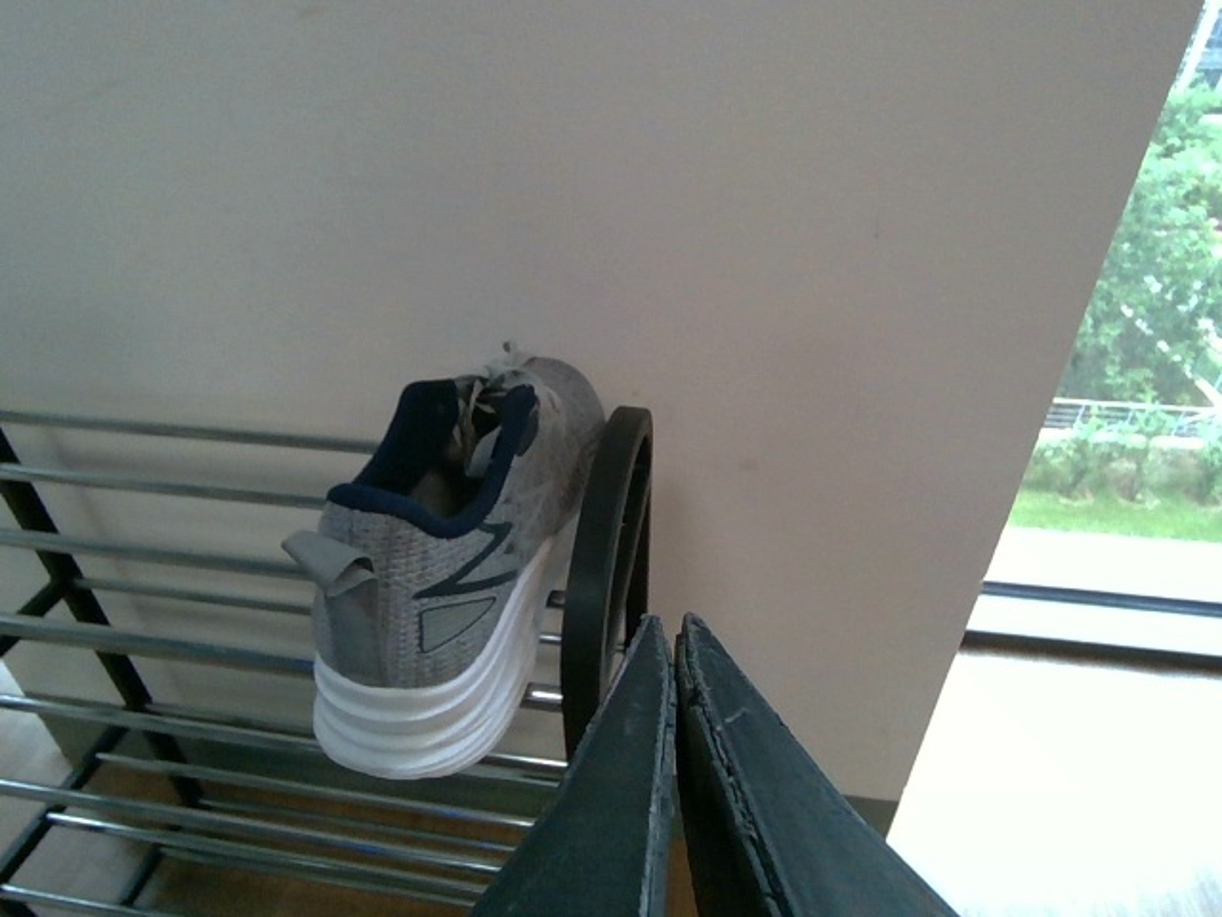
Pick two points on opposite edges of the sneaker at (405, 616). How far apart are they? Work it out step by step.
Actual size ≈ 17.0 cm
Opposite edges: (361, 772), (475, 376)
Size in pixels = sqrt((475 - 361)^2 + (772 - 376)^2) = 412 px
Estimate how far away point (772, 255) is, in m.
0.415
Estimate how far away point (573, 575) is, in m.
0.324
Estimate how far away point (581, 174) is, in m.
0.403
